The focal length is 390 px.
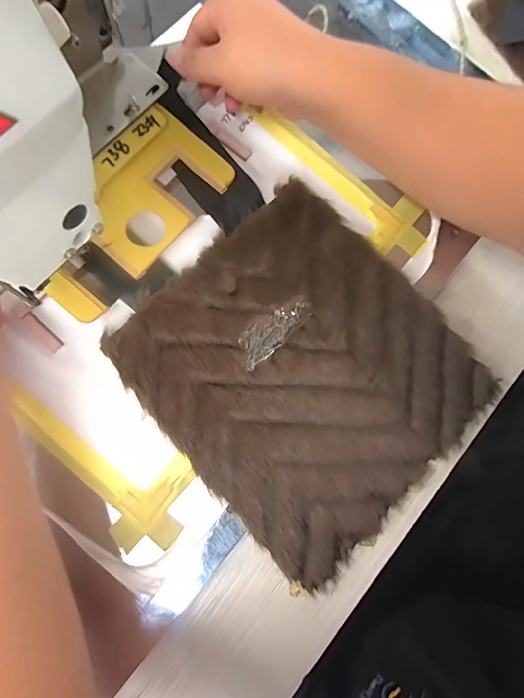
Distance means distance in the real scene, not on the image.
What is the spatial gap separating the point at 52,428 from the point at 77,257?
14.3cm

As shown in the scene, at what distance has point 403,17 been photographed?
0.408m

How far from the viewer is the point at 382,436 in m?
0.331

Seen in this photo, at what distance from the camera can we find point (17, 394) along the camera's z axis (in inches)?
12.33

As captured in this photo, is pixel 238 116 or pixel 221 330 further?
pixel 238 116

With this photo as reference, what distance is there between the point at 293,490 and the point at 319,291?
166 millimetres

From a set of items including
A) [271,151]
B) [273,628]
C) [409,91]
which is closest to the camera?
[409,91]

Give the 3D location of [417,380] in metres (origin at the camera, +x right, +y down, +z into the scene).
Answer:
(0.137, 0.027, 0.343)

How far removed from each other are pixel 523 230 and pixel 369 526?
0.271 metres

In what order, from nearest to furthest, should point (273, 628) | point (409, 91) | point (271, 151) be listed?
point (409, 91) → point (273, 628) → point (271, 151)

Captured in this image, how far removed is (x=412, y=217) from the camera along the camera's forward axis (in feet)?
1.197

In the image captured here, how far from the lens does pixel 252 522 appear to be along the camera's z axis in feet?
0.990

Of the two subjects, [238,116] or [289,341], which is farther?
[238,116]

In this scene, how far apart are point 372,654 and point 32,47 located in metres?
0.437

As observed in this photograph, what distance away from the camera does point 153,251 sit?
326 mm

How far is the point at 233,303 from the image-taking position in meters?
0.329

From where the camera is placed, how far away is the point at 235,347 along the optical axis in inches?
12.69

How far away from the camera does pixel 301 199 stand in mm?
340

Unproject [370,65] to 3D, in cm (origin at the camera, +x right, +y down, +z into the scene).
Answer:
(7.8, -20.4, 28.2)

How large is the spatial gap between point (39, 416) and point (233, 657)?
0.834 ft

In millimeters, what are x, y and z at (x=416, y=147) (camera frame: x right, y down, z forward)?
(117, -154, 297)

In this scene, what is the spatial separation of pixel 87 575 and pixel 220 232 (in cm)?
31.2

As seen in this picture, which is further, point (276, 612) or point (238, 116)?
point (238, 116)
